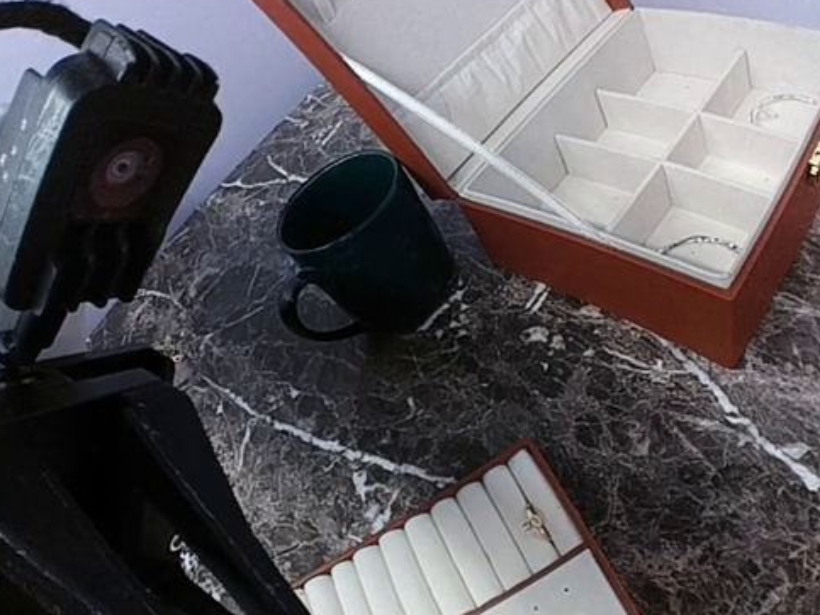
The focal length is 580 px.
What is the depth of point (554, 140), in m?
0.35
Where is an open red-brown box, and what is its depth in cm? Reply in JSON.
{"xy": [612, 286], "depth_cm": 27.6}
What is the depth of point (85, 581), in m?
0.09
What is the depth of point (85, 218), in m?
0.09
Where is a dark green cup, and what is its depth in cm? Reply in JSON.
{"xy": [359, 238], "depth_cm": 31.2}
